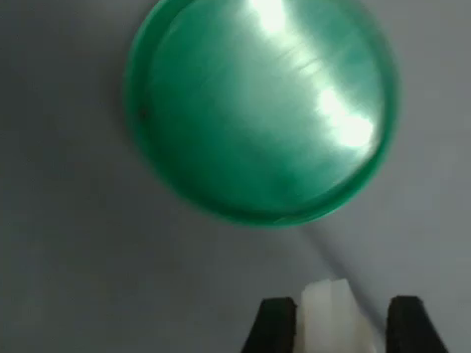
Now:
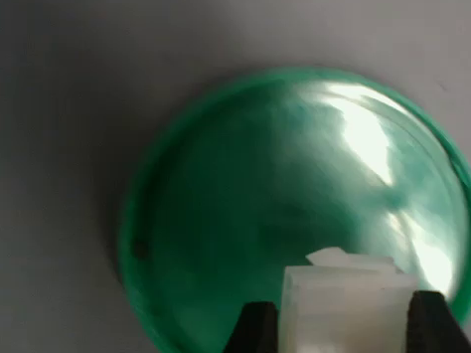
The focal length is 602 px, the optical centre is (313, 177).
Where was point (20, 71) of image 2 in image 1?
out of view
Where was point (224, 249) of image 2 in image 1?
[207, 111]
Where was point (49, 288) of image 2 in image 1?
[78, 157]
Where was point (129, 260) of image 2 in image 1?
[137, 125]
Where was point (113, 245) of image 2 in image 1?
[123, 117]
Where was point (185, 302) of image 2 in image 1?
[183, 156]
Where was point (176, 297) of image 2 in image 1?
[176, 153]
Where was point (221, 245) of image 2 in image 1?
[205, 108]
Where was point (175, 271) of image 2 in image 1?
[173, 132]
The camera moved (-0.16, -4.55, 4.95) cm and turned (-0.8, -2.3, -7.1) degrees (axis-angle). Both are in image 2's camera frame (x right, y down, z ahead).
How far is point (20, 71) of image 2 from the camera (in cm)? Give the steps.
In image 1: out of view, so can't triangulate
Depth: about 13.5 cm
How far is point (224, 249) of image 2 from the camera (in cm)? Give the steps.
In image 1: (207, 111)
Lens distortion: small
Without the rotation = (207, 111) rotated by (0.8, 2.3, 7.1) degrees = (241, 92)
Parallax in y = 92 - 249 = -157 px
Pixels from centre = 92 - 177 = -85 px
Depth = (focal length * move down - pixels from centre * move ahead) / parallax = (602 * (-4.55) - (-85) * 4.95) / (-157) = (-2739.1 - (-420.75)) / (-157) = -2318.35 / (-157) = 14.8 cm
